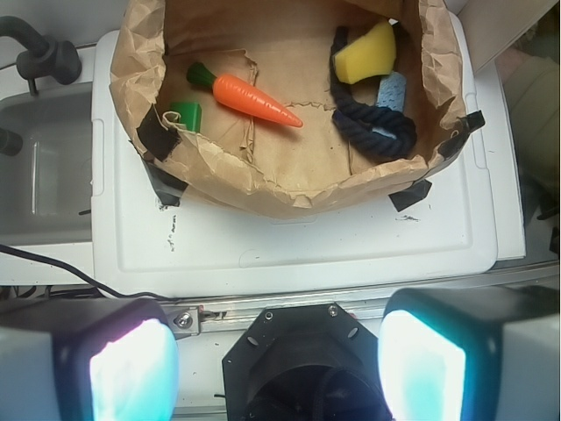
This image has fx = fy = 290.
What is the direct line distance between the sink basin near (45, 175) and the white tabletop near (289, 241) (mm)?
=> Approximately 299 mm
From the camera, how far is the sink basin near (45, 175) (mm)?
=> Approximately 328 mm
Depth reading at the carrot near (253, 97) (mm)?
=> Approximately 275 mm
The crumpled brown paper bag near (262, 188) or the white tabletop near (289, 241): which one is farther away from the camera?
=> The white tabletop
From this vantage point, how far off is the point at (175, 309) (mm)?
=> Approximately 286 mm
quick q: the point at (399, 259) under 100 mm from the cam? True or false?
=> False
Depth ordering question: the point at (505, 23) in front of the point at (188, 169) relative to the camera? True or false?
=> False
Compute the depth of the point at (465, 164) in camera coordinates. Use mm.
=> Approximately 294 mm
